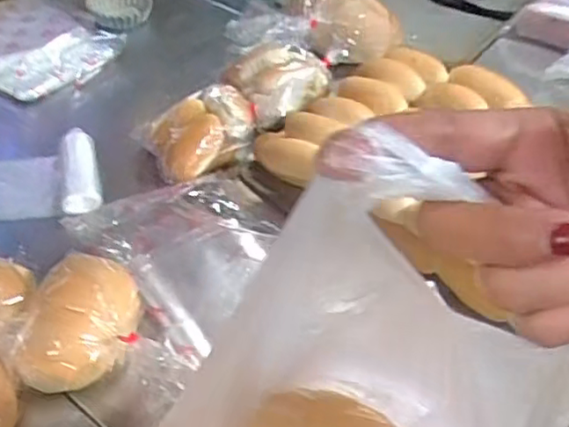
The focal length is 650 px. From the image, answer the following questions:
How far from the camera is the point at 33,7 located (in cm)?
95.4

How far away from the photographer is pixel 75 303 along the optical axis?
516 millimetres

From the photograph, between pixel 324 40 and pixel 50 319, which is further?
pixel 324 40

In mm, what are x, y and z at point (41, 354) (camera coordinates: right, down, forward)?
(-187, 109, 489)

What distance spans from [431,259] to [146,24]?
0.848 m

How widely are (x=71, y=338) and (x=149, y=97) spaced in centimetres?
45.0

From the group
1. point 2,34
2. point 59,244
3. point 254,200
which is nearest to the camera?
point 59,244

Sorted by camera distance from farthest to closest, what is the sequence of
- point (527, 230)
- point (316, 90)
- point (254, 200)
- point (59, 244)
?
point (316, 90) → point (254, 200) → point (59, 244) → point (527, 230)

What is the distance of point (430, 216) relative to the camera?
0.201 meters

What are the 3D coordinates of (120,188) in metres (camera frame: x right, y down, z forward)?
(-0.184, -0.028, 0.722)

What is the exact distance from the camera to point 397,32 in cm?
86.3

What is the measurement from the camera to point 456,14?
101.4 centimetres

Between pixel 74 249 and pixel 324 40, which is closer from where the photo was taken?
pixel 74 249

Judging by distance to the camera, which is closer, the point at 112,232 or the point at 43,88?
the point at 112,232

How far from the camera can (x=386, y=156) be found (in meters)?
0.203

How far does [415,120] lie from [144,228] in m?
0.476

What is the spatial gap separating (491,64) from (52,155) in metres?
0.658

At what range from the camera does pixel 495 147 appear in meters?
0.218

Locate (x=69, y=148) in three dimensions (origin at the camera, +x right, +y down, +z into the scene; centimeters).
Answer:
(-24.3, -7.4, 72.6)

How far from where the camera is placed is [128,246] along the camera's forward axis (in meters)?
0.649

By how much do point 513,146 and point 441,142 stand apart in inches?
1.06

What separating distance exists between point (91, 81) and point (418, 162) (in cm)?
75.6

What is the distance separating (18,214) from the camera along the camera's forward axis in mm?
688
